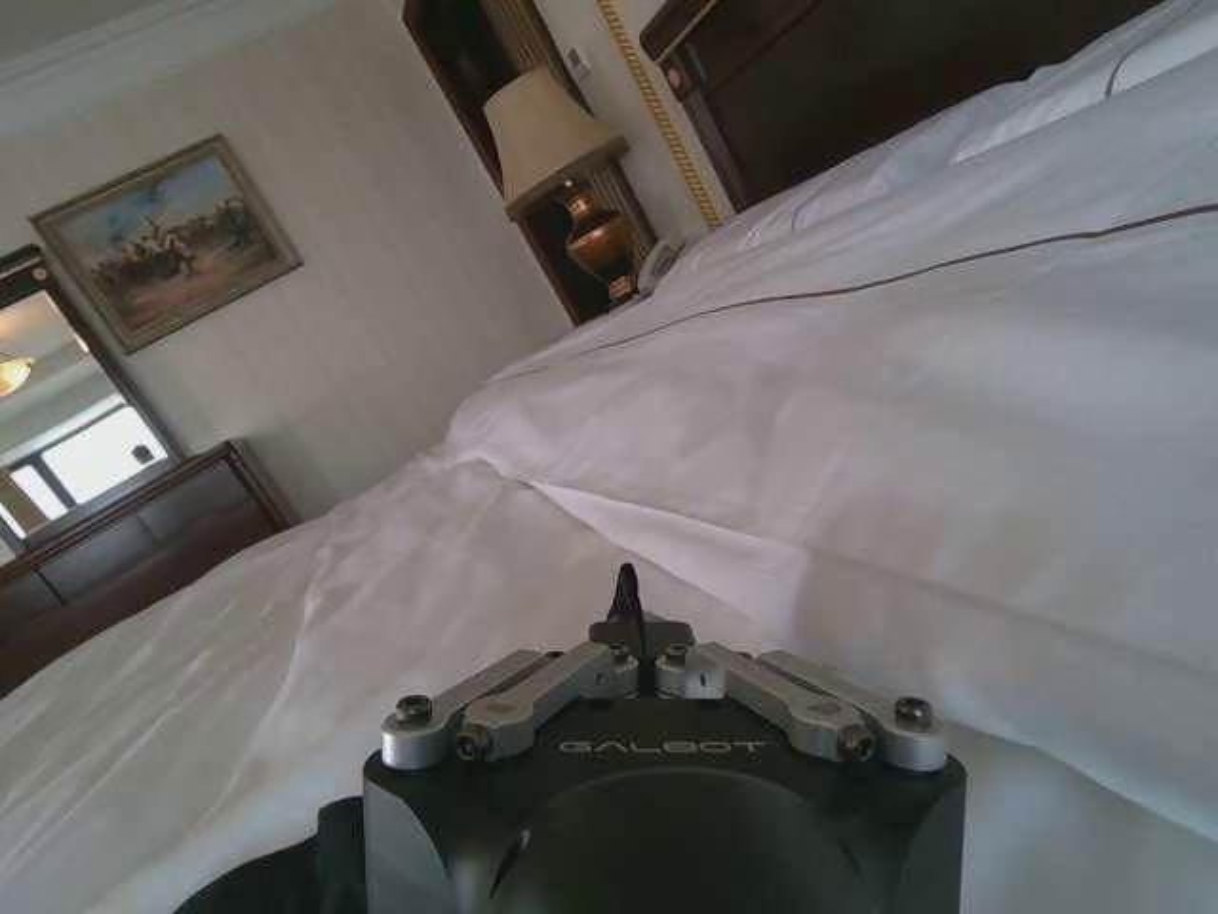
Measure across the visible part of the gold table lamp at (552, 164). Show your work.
True size ≈ 55.7 cm
Edges: (486, 106), (628, 230)
Size in the image = √((628 - 486)² + (230 - 106)²) = 189 px
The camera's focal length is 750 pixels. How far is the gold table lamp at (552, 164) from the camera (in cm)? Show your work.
Depth = focal length × true size / size in the image = 750 × 55.7 / 189 = 221.0 cm
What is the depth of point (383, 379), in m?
3.36
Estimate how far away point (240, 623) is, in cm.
81.9
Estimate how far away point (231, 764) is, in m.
0.45
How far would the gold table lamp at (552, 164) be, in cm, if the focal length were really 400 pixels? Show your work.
Depth = focal length × true size / size in the image = 400 × 55.7 / 189 = 117.9 cm
